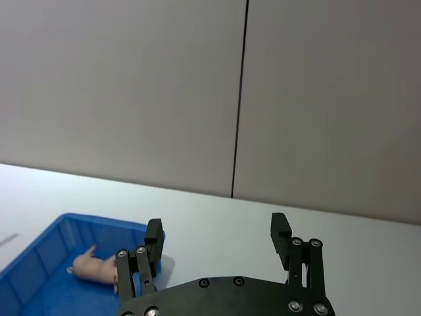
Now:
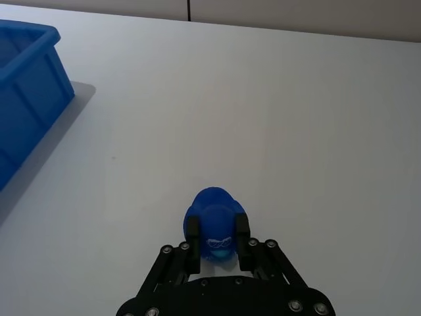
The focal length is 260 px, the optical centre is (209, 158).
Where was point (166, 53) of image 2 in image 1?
[221, 229]
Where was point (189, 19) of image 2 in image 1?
[231, 196]
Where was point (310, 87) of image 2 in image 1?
[330, 266]
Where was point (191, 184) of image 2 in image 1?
out of view
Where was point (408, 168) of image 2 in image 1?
out of view
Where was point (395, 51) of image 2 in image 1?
[390, 233]
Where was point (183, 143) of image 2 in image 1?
out of view
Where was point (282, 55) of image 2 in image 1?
[306, 234]
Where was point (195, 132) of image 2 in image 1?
hidden
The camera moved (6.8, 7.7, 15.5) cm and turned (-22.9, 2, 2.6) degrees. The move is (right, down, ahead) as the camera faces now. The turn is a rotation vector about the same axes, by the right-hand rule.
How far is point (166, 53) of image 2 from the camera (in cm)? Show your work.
Same point in image 1: (221, 229)
Lens distortion: small
Corrected for the turn = (221, 229) rotated by (22.9, -2, -2.6) degrees = (212, 123)
Disparity in y = 123 - 53 = 70 px
Pixels from centre = 123 - 158 = -35 px
Depth = (focal length * move down - pixels from centre * move ahead) / disparity = (260 * 7.7 - (-35) * 15.5) / 70 = (2002 - (-542.5)) / 70 = 2544.5 / 70 = 36.4 cm
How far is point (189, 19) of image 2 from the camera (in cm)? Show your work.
Same point in image 1: (231, 196)
Lens distortion: small
Corrected for the turn = (231, 196) rotated by (22.9, -2, -2.6) degrees = (221, 90)
Disparity in y = 90 - 19 = 71 px
Pixels from centre = 90 - 158 = -68 px
Depth = (focal length * move down - pixels from centre * move ahead) / disparity = (260 * 7.7 - (-68) * 15.5) / 71 = (2002 - (-1054)) / 71 = 3056 / 71 = 43.0 cm
